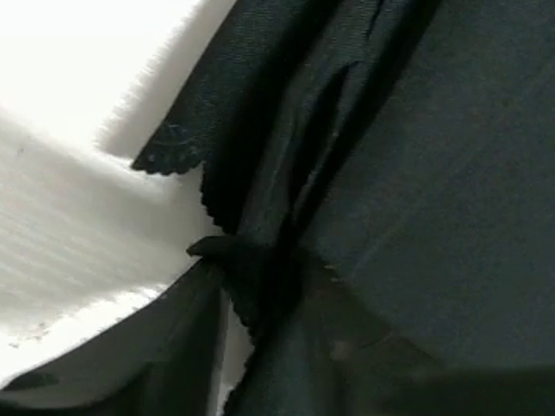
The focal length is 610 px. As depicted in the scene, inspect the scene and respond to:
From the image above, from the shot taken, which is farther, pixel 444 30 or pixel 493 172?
pixel 493 172

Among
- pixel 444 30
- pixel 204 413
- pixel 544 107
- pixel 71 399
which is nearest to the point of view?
pixel 71 399

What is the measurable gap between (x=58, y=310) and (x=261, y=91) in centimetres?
6.8

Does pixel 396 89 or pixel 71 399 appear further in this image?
pixel 396 89

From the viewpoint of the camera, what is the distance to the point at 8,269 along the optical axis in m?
0.132

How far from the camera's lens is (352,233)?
0.514 ft

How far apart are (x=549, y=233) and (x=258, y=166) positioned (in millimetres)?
104

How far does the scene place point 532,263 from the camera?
19.1 centimetres

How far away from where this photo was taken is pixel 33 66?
0.385 feet

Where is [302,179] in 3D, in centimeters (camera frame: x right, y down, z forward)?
(0.6, -0.7, 14.4)

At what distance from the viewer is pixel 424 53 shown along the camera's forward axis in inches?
5.57

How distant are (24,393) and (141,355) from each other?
0.019 meters

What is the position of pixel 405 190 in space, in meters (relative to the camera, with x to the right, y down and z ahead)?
(0.033, -0.005, 0.158)

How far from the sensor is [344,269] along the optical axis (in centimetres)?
16.2

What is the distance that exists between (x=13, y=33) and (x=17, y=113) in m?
0.015

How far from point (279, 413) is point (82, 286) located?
6.2 cm

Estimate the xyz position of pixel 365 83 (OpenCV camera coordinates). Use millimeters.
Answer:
(21, -29, 143)

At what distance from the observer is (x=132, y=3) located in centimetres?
11.9

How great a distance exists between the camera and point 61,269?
0.137 m

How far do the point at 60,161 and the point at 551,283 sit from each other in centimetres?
15.7

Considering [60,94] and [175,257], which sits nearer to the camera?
[60,94]

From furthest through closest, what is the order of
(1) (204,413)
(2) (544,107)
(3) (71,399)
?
(2) (544,107) > (1) (204,413) > (3) (71,399)

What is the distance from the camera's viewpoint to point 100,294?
0.143m
